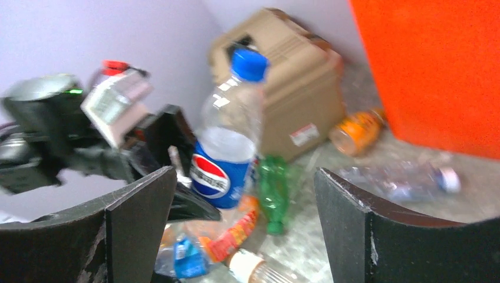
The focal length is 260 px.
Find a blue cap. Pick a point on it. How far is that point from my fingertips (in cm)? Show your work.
Where the fingertips would meet: pixel (244, 172), depth ≈ 14.9 cm
Blue cap: pixel (250, 63), depth ≈ 20.9 cm
Ahead = object depth - fingertip depth = 20.9 - 14.9 = 6.0 cm
Right of the fingertips ≈ 0.3 cm
Down from the fingertips ≈ -8.2 cm
Straight-line distance = √(ahead² + right² + down²) = √(6.0² + 0.3² + (-8.2)²) = 10.2 cm
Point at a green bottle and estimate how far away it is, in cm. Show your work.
Location: (273, 184)
Edges: (273, 156), (273, 234)
Apparent size = 234 - 156 = 78 px
Real size ≈ 16.0 cm
Distance from the camera = focal length · real size / apparent size = 260 · 16.0 / 78 = 53.3 cm
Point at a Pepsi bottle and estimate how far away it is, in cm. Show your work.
Location: (230, 134)
Edges: (202, 123), (260, 134)
Apparent size = √((260 - 202)² + (134 - 123)²) = 59 px
Real size ≈ 5.8 cm
Distance from the camera = focal length · real size / apparent size = 260 · 5.8 / 59 = 25.6 cm
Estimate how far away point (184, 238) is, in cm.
54.5
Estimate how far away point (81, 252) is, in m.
0.069
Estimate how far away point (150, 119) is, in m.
0.271
